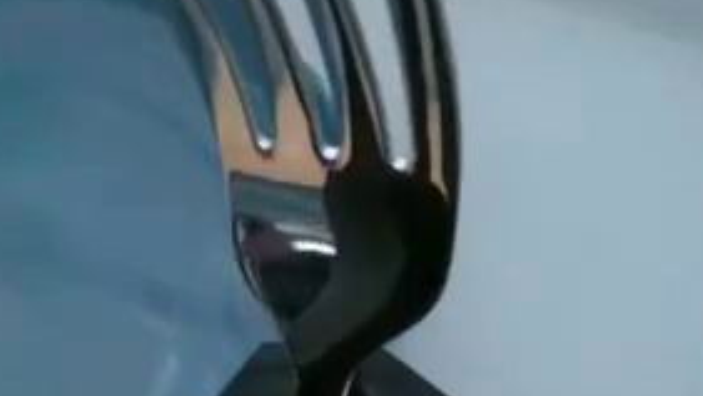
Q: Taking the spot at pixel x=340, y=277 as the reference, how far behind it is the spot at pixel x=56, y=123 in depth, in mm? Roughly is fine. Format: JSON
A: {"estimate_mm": 175}
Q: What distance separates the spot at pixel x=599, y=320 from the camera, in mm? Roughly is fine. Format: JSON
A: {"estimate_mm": 254}
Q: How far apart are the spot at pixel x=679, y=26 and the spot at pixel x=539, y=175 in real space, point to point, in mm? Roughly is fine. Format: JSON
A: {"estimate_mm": 67}
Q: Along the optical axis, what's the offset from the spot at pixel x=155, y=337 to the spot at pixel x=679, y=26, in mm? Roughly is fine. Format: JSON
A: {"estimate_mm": 44}
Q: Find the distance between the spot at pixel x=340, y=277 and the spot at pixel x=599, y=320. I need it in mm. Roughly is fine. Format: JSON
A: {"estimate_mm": 177}
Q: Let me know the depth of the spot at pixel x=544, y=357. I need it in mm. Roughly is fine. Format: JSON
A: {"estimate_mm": 251}
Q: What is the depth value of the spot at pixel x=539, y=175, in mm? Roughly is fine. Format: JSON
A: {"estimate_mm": 272}
